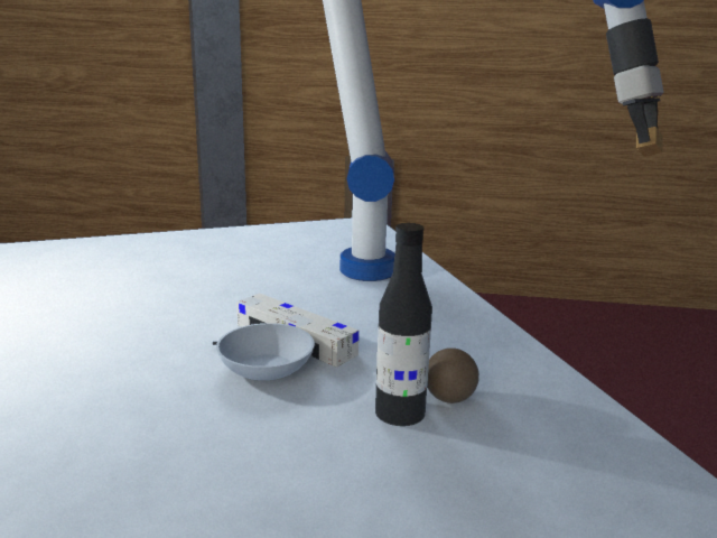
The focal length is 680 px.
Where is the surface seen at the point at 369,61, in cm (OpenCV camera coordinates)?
(1.7, -34.1, 111.3)

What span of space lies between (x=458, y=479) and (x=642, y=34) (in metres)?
0.81

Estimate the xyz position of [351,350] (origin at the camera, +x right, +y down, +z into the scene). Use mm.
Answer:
(-10, 111, 926)

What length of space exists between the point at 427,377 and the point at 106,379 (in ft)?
1.34

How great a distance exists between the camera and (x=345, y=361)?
92.2 centimetres

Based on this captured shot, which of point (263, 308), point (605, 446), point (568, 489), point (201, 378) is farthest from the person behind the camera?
point (263, 308)

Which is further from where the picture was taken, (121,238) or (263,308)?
(121,238)

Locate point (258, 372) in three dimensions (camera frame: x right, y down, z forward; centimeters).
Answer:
(-12.3, 12.7, 83.4)

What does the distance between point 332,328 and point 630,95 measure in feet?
2.09

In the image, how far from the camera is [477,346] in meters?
0.98

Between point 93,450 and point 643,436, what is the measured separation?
2.006ft

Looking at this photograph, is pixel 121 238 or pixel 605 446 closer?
pixel 605 446

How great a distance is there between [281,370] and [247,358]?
9.6 cm

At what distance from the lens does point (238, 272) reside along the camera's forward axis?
4.040 ft

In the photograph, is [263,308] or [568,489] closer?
[568,489]

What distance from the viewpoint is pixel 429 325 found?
0.76 m

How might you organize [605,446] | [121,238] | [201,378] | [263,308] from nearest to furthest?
[605,446] → [201,378] → [263,308] → [121,238]

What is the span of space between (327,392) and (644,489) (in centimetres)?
37.2

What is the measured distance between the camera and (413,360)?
2.477 feet

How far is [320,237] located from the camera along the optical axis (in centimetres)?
144.2

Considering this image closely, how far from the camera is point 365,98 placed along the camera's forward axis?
1118 mm

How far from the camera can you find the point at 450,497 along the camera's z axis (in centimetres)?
67.0

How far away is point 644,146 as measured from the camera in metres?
1.14
